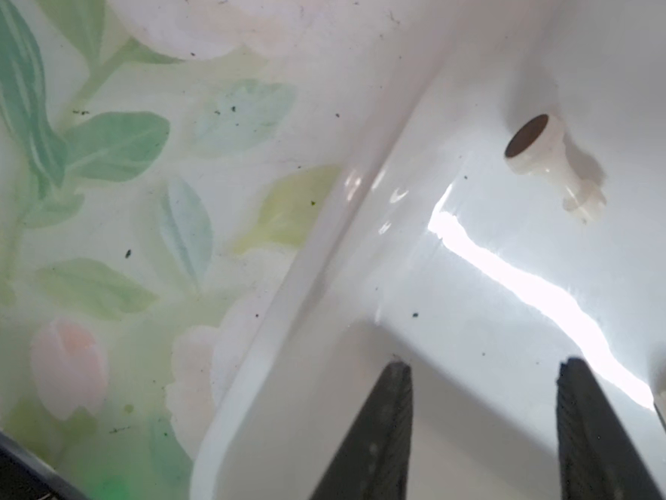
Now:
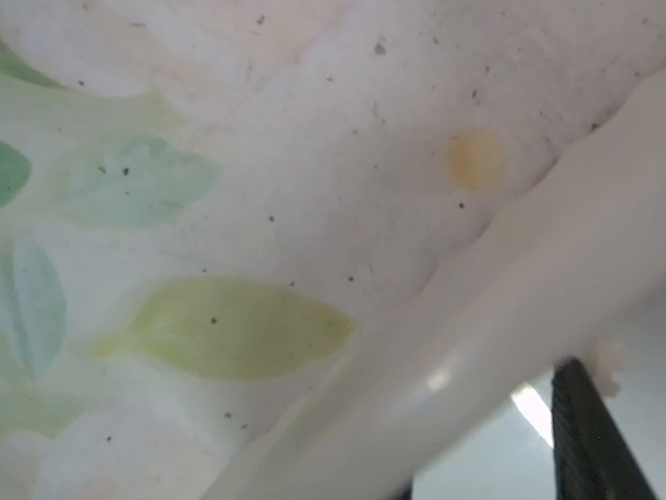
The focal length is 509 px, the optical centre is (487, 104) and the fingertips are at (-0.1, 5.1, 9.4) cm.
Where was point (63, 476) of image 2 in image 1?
[229, 353]
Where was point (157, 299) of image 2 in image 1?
[271, 197]
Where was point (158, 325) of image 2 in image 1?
[275, 217]
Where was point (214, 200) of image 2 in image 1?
[296, 113]
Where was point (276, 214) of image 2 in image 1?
[340, 111]
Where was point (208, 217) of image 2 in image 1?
[294, 126]
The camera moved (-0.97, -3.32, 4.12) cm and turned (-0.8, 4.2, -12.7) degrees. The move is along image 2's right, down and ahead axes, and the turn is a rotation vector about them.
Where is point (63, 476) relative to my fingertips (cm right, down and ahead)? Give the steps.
Same point in image 1: (229, 353)
Lens distortion: small
With the camera's turn undone = (229, 353) rotated by (0.8, -4.2, 12.7) degrees = (132, 286)
Disparity in y = 286 - 476 = -190 px
Pixels from centre = 286 - 104 = 182 px
Depth = (focal length × move down - pixels from centre × move ahead) / disparity = (509 × (-3.32) - 182 × 4.12) / (-190) = (-1689.88 - 749.84) / (-190) = -2439.72 / (-190) = 12.8 cm
Right of the camera ≈ -10.6 cm
Down from the camera ≈ 8.8 cm
Offset = (right, down, depth) - fingertips = (-10.6, 8.8, 12.8) - (-0.1, 5.1, 9.4) = (-10.5, 3.7, 3.4) cm
Is that point where the fingertips would close? no
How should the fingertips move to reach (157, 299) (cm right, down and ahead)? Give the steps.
Same point in image 1: (271, 197)
Lens distortion: small
With the camera's turn undone = (271, 197) rotated by (0.8, -4.2, 12.7) degrees = (211, 137)
Disparity in y = 137 - 299 = -162 px
Pixels from centre = 137 - 104 = 33 px
Depth = (focal length × move down - pixels from centre × move ahead) / disparity = (509 × (-3.32) - 33 × 4.12) / (-162) = (-1689.88 - 135.96) / (-162) = -1825.84 / (-162) = 11.3 cm
Right of the camera ≈ -7.3 cm
Down from the camera ≈ 4.1 cm
Offset = (right, down, depth) - fingertips = (-7.3, 4.1, 11.3) - (-0.1, 5.1, 9.4) = (-7.2, -1.0, 1.9) cm
Is that point where the fingertips would close? no
